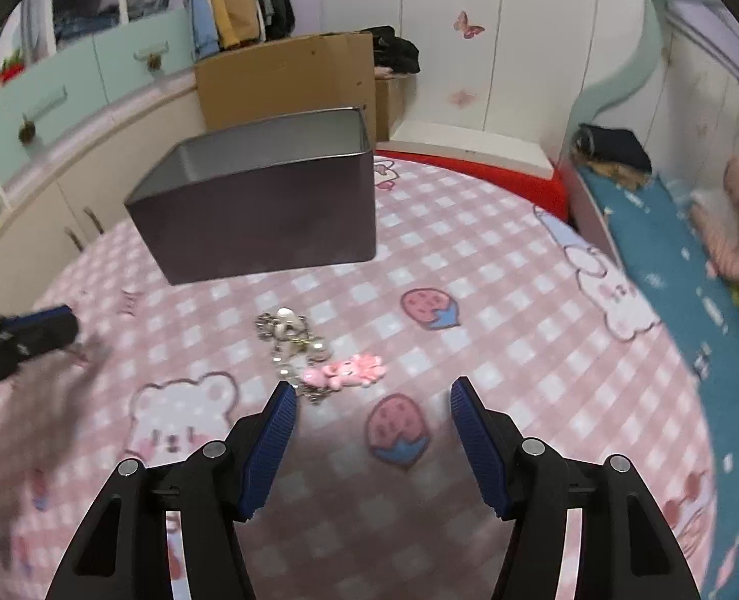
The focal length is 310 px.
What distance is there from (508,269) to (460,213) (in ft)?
0.201

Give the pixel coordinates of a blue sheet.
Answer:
(680, 278)

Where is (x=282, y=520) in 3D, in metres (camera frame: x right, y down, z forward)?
(-0.034, 0.084, 0.096)

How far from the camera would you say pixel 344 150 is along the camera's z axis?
21.9cm

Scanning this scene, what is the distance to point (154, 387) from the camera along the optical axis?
0.437 ft

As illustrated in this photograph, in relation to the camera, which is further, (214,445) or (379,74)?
(379,74)

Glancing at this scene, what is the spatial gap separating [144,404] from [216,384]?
0.047m

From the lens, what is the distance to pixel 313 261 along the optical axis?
18.1 cm

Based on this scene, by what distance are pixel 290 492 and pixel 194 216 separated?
14.2 cm

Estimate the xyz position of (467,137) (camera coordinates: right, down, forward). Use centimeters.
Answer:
(40.4, -67.9, 113.2)

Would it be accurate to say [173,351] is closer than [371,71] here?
Yes

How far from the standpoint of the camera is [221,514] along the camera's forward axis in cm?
5.0

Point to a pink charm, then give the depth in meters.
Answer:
(348, 373), 0.134 meters

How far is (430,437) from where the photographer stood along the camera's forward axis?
118 millimetres

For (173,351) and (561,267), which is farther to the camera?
(561,267)

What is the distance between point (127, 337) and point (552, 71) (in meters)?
1.530

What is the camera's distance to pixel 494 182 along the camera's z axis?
1.038 m

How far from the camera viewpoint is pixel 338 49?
0.579 meters

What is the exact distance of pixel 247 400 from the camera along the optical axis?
5.12 inches
